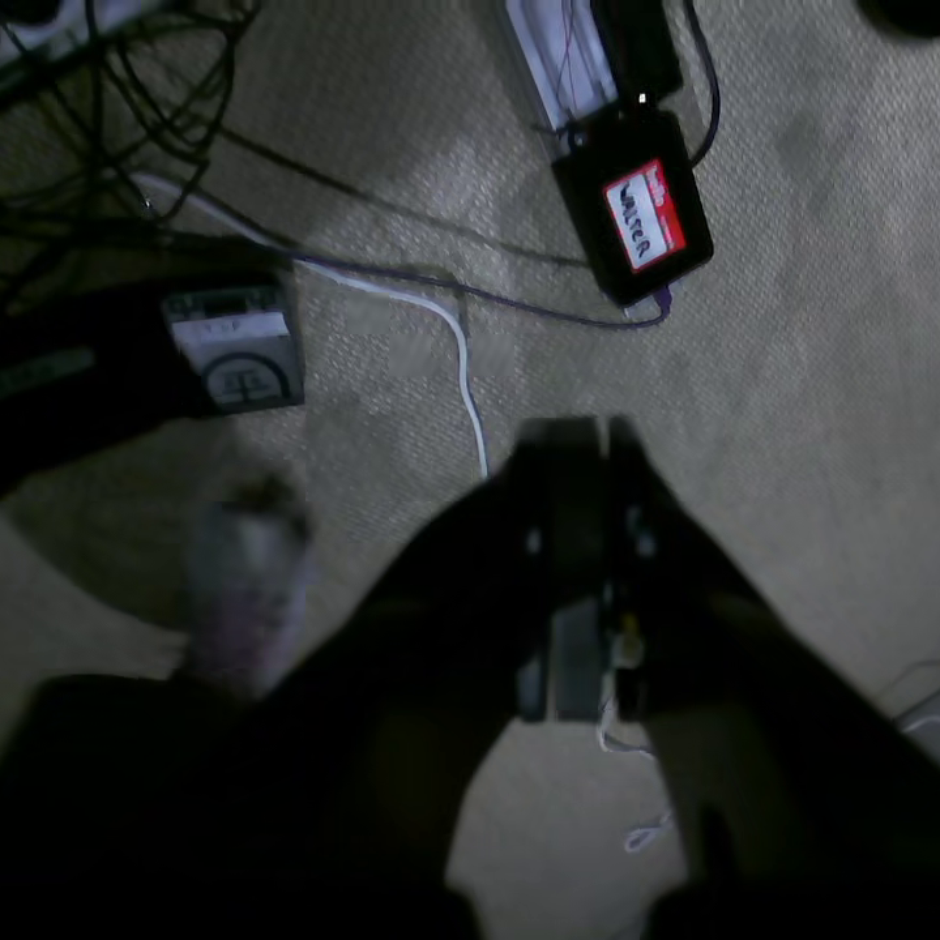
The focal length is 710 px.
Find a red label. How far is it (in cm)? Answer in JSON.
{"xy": [635, 208], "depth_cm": 58.8}
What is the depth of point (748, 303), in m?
0.77
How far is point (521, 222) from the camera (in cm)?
64.6
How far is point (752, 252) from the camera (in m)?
0.74
